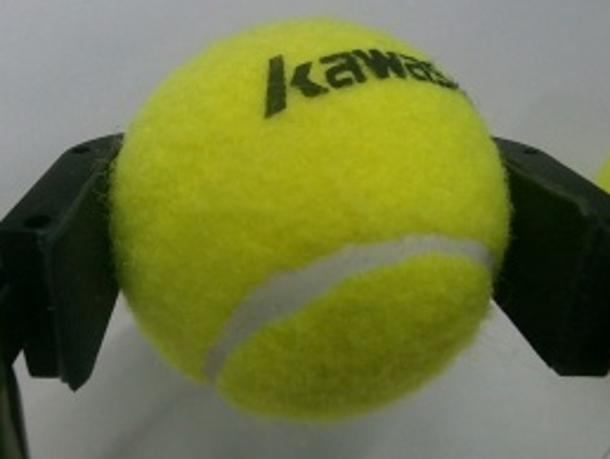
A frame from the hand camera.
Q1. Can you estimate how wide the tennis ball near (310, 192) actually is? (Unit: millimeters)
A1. Approx. 67 millimeters.

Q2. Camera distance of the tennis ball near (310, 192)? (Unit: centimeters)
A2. Approx. 7.1 centimeters.

